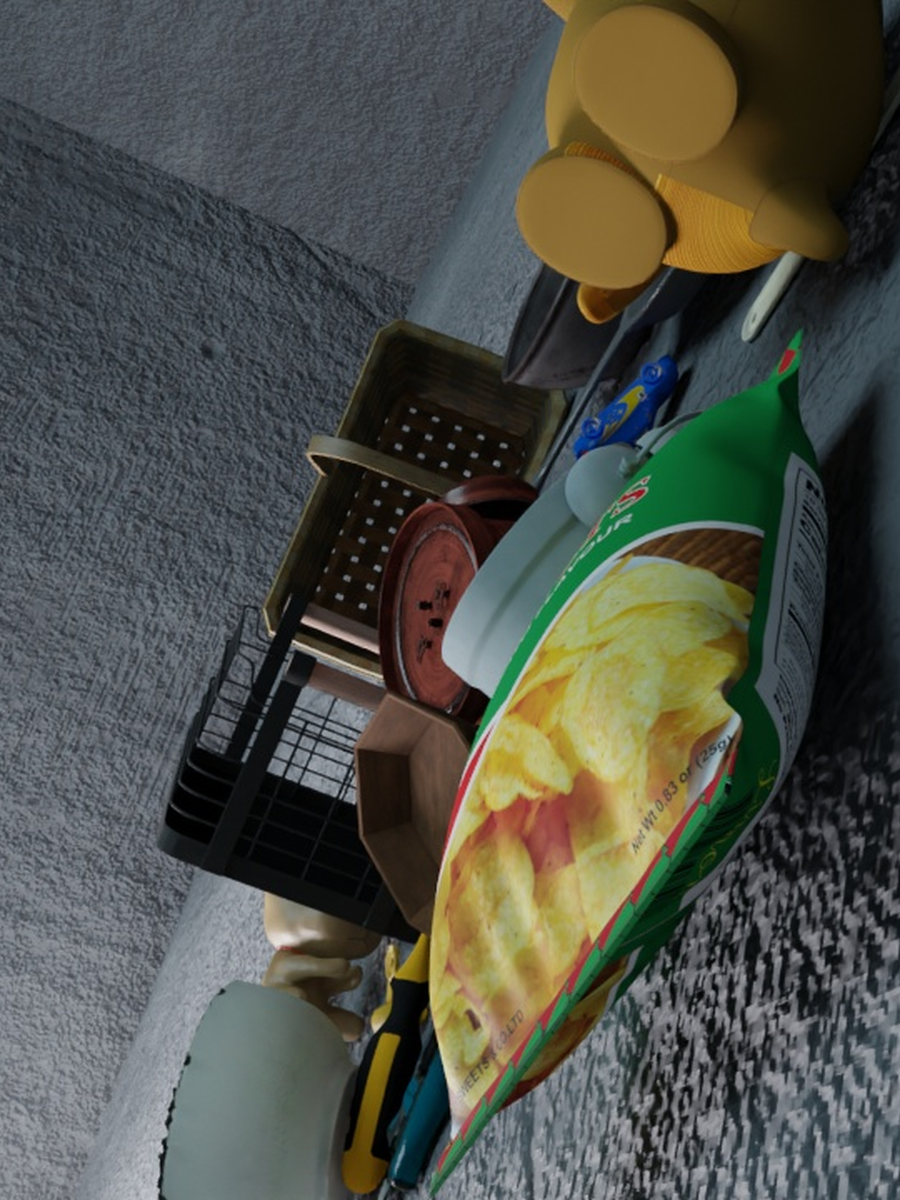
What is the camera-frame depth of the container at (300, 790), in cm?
92.4
